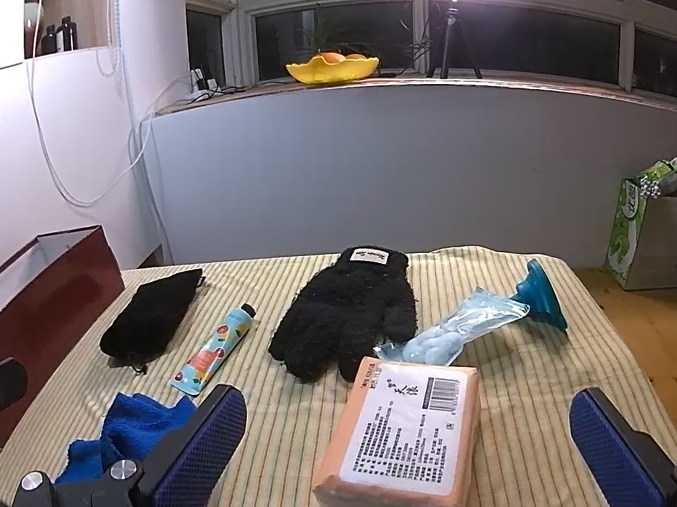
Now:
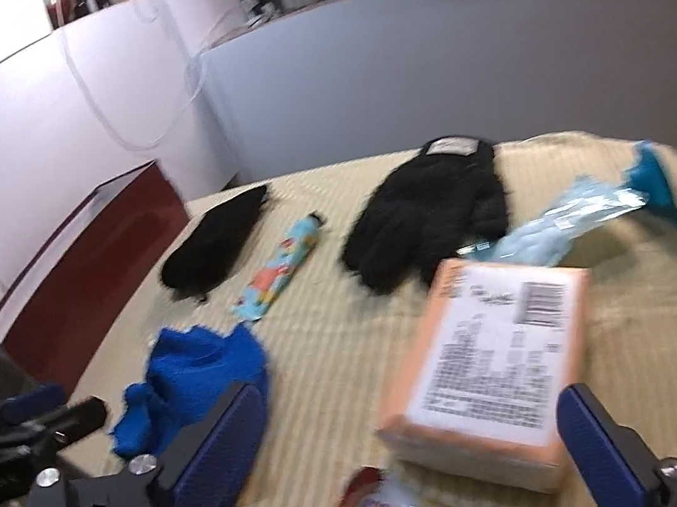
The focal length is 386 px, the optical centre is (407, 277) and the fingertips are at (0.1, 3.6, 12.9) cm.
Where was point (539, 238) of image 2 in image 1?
[440, 341]
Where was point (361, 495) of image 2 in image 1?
out of view
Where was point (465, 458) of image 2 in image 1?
out of view
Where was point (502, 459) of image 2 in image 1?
out of view
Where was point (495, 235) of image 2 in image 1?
[403, 337]
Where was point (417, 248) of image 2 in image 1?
[337, 345]
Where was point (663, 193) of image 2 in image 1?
[548, 302]
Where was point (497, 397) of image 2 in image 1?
[410, 461]
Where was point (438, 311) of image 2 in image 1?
[360, 398]
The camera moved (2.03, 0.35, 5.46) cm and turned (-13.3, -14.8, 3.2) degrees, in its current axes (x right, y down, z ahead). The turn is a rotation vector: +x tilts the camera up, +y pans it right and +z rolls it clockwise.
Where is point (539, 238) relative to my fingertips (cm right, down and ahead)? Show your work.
Same point in image 1: (440, 341)
Lens distortion: small
Without the rotation = (440, 341) rotated by (13.3, 14.8, -3.2) degrees = (546, 246)
Disparity in y = 246 - 238 = 8 px, too small to triangulate
Depth ≈ 25.2 cm
Right of the camera ≈ 9.0 cm
Down from the camera ≈ -2.7 cm
From the fingertips = (right, down, depth) - fingertips = (9.0, -2.7, 25.2) - (0.1, 3.6, 12.9) = (8.9, -6.3, 12.3) cm
Between the fingers? no
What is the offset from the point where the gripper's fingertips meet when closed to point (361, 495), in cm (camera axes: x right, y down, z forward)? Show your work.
Same point in image 1: out of view, so can't triangulate
Depth ≈ 16.4 cm
Right of the camera ≈ -2.2 cm
Down from the camera ≈ 10.5 cm
From the fingertips = (right, down, depth) - fingertips = (-2.2, 10.5, 16.4) - (0.1, 3.6, 12.9) = (-2.3, 6.9, 3.5) cm
Between the fingers? no
